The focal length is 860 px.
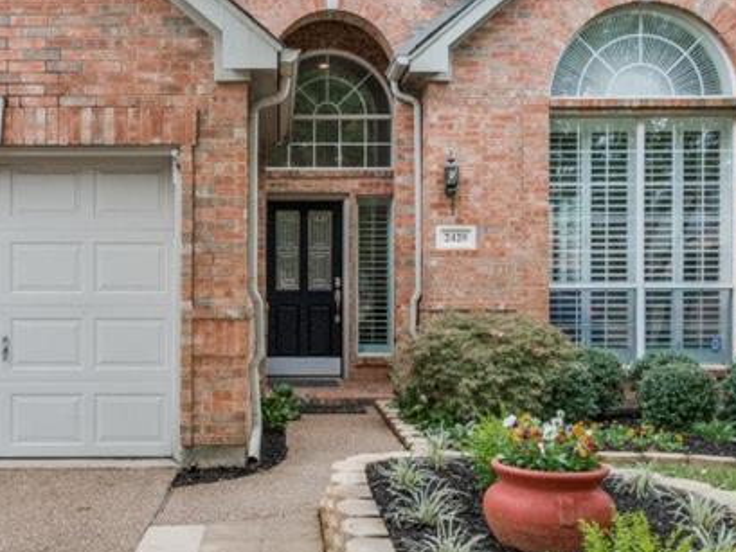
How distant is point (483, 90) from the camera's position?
32.7 ft

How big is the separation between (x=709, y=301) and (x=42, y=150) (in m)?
7.64

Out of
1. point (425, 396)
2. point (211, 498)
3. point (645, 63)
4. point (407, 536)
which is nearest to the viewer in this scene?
point (407, 536)

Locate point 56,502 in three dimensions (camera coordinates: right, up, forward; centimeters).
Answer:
(-215, -157, 571)

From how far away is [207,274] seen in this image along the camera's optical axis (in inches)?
262

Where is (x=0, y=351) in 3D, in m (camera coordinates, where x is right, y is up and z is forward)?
(-3.01, -0.63, 6.63)

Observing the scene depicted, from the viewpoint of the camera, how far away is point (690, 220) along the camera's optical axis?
10593 millimetres

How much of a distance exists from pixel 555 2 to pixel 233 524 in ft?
23.4

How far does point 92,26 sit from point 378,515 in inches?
167

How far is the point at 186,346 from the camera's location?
6643 millimetres

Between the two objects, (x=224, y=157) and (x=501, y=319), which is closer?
(x=224, y=157)

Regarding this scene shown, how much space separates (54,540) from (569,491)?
2908 millimetres

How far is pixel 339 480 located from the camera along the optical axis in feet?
17.6

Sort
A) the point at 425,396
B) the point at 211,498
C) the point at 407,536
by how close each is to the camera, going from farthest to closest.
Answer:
the point at 425,396 > the point at 211,498 > the point at 407,536

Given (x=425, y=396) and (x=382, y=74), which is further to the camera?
(x=382, y=74)

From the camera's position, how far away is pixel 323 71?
1132cm

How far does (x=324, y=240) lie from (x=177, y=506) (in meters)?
6.13

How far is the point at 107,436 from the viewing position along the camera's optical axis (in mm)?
6889

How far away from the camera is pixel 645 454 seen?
8010 mm

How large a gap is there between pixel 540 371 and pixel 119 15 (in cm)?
511

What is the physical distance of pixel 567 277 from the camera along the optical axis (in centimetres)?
1038

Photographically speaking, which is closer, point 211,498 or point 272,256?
point 211,498

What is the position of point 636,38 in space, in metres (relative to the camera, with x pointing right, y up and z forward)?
(2.91, 2.71, 10.42)
